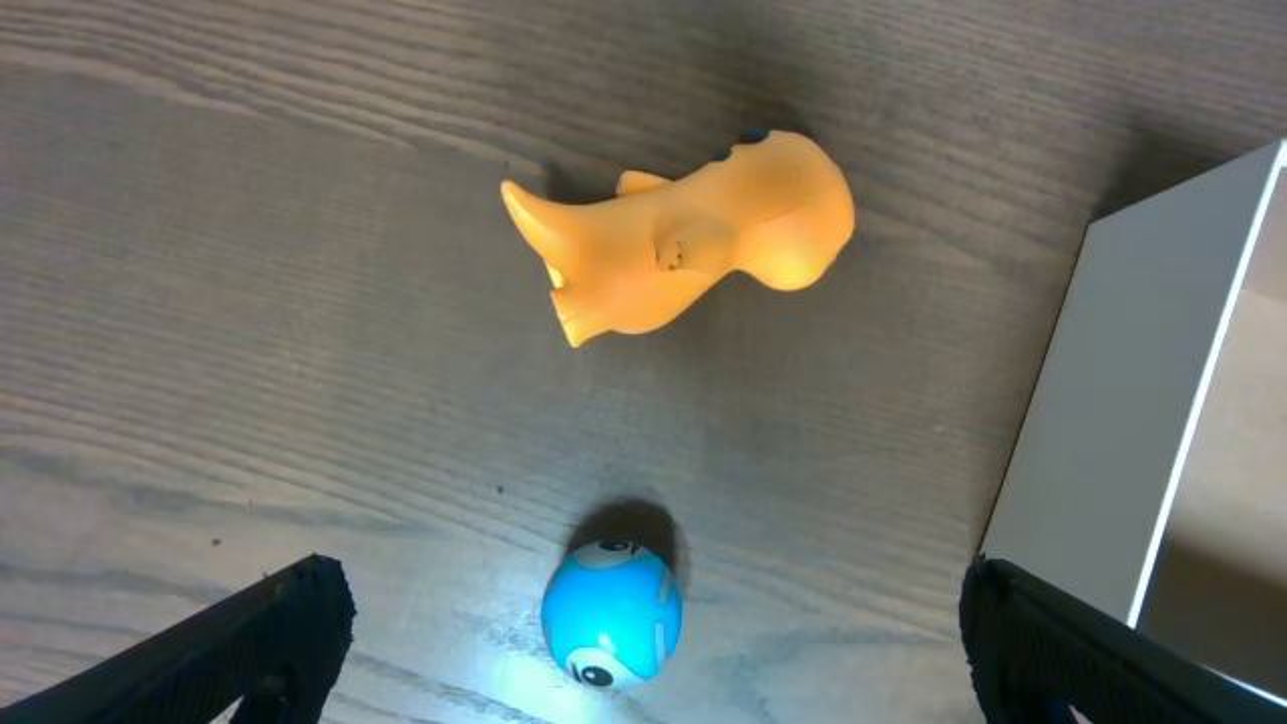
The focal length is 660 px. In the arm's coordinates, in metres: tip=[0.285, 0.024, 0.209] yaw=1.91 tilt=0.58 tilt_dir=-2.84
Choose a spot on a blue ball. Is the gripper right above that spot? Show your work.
Blue ball: pixel (610, 610)
Spot straight below the gripper: (633, 489)
Gap right in the picture: about -0.009 m
Gap up in the picture: about -0.043 m
Picture right, in the arm's axes = (cos(yaw), sin(yaw)) = (cos(1.91), sin(1.91)) = (-0.333, 0.943)
Picture up, in the arm's axes = (-sin(yaw), cos(yaw)) = (-0.943, -0.333)
Move = gap right * picture right + gap up * picture up = -0.009 * (-0.333, 0.943) + (-0.043) * (-0.943, -0.333) = (0.044, 0.006) m
Goal = tip + move = (0.285, 0.024) + (0.044, 0.006) = (0.329, 0.030) m
Length of the move = sqrt(0.044^2 + 0.006^2) = 0.044 m
Lined up (within 0.02 m)? 0.044 >= 0.02, so no
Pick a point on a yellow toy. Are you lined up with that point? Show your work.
Yellow toy: pixel (753, 214)
Spot straight below the gripper: (633, 489)
Gap right in the picture: about 0.047 m
Gap up in the picture: about 0.115 m
Picture right, in the arm's axes = (cos(yaw), sin(yaw)) = (cos(1.91), sin(1.91)) = (-0.333, 0.943)
Picture up, in the arm's axes = (-sin(yaw), cos(yaw)) = (-0.943, -0.333)
Move = gap right * picture right + gap up * picture up = 0.047 * (-0.333, 0.943) + 0.115 * (-0.943, -0.333) = (-0.124, 0.006) m
Goal = tip + move = (0.285, 0.024) + (-0.124, 0.006) = (0.161, 0.030) m
Length of the move = sqrt((-0.124)^2 + 0.006^2) = 0.124 m
Lined up (within 0.02 m)? 0.124 >= 0.02, so no
